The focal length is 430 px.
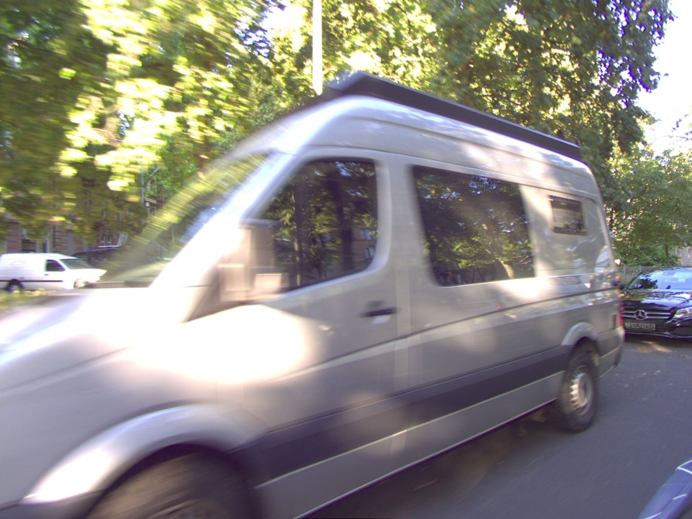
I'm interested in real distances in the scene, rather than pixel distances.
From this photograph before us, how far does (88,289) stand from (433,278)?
188cm

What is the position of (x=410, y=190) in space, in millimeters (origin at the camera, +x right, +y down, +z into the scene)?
(403, -415, 2689)

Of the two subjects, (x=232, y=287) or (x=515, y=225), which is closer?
(x=515, y=225)

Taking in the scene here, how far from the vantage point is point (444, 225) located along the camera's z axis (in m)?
2.84

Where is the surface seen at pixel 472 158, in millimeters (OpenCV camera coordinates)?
(935, -720, 3154)

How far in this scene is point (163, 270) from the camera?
6.11ft

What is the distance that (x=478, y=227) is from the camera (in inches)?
122

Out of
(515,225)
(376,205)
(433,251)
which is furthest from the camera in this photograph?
(515,225)

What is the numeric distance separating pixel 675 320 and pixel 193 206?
852 cm

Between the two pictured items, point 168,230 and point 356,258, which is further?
point 168,230

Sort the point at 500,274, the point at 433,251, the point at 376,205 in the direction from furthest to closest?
the point at 500,274 > the point at 433,251 > the point at 376,205

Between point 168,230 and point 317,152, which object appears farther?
point 168,230

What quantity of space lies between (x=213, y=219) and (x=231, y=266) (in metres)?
0.28

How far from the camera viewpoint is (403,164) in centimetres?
269

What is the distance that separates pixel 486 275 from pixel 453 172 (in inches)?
28.5

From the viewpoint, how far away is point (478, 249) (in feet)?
9.95

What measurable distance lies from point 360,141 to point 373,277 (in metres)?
0.78

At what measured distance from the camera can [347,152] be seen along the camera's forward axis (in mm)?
2432

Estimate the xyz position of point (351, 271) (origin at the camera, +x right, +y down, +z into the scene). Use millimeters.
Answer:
(32, 64, 2317)

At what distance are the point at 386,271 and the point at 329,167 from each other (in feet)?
3.16

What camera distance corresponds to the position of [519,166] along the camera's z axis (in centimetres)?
362

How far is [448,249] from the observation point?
280 cm

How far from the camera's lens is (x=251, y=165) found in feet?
7.54
